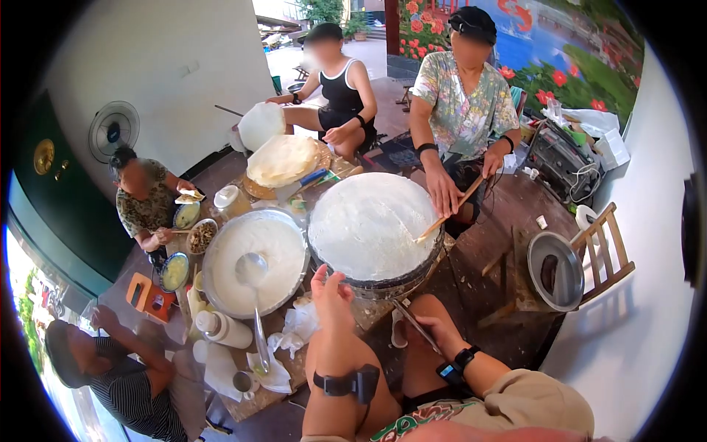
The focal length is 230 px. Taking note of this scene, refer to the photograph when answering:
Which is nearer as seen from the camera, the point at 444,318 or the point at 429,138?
the point at 444,318

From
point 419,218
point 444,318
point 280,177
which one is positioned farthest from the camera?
point 280,177

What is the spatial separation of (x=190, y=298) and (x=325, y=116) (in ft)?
4.267

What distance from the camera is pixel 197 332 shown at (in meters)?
0.535

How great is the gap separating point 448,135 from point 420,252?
541 millimetres

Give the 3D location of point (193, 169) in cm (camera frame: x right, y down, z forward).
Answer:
(-181.5, -68.0, 199.9)

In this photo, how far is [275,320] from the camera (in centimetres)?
62.8

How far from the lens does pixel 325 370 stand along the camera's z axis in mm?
308

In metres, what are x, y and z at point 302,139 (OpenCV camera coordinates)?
(-0.260, -0.442, 1.024)

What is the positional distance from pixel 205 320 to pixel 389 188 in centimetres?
62.7

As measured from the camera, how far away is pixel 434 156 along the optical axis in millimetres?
646

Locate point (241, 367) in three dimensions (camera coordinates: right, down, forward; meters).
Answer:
(-0.356, 0.426, 0.546)

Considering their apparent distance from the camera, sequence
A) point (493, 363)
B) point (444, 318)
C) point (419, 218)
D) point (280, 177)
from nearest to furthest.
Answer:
point (493, 363) < point (444, 318) < point (419, 218) < point (280, 177)

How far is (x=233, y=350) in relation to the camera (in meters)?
0.549

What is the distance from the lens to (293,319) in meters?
0.609

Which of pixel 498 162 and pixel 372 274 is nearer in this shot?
pixel 372 274

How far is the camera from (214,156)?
2.013 metres

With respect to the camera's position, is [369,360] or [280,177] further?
[280,177]

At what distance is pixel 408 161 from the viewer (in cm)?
100.3

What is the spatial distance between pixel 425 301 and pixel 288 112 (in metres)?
1.500

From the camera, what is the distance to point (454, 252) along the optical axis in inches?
47.59

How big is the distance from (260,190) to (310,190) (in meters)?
0.243

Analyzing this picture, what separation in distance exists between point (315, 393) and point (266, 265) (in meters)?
0.448
